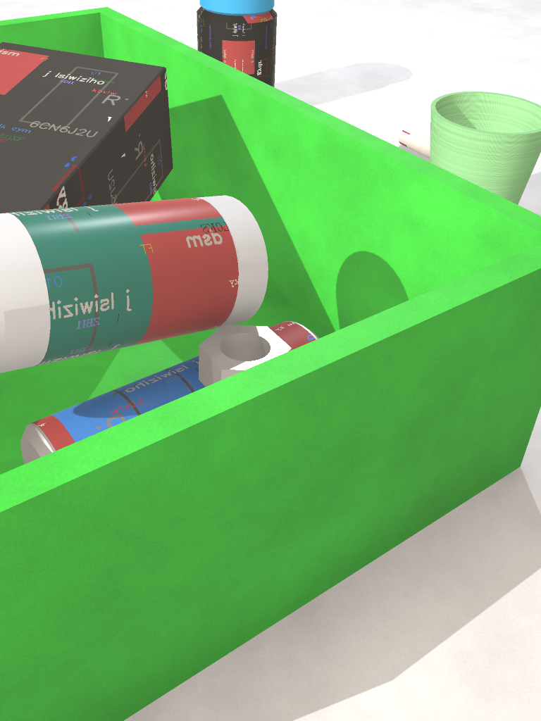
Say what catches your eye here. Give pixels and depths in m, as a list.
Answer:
- cup [486,150]: 0.476 m

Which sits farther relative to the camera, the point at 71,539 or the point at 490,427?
the point at 490,427

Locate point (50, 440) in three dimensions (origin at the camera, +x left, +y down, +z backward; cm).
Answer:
(8.2, 3.0, -28.1)

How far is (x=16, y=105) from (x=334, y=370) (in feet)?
0.793

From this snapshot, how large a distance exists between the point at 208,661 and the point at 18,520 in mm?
123

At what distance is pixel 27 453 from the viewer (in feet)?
0.984

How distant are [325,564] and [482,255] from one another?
0.467 ft

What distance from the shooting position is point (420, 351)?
24.7 cm

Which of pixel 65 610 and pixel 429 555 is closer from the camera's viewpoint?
pixel 65 610

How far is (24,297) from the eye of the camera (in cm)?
24.4

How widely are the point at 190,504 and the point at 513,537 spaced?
0.171m

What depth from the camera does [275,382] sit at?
212 mm

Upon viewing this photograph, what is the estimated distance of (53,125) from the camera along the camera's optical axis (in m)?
0.357

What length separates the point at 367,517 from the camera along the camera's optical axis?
0.287 m

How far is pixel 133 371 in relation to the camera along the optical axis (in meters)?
0.398

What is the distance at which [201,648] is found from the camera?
26.2 cm

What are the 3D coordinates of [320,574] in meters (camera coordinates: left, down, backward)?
(-0.019, 0.082, -0.289)
